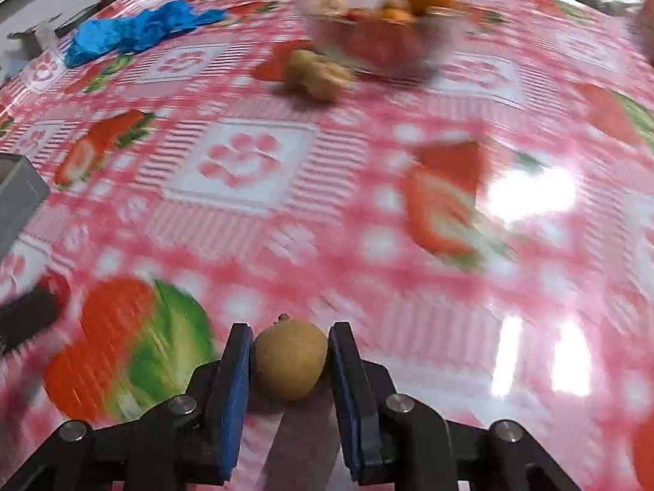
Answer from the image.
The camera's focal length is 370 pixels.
Width of the small brown kiwi-like fruit seen at (292, 348) please. Give it in cm. Just the number. -> 2.2
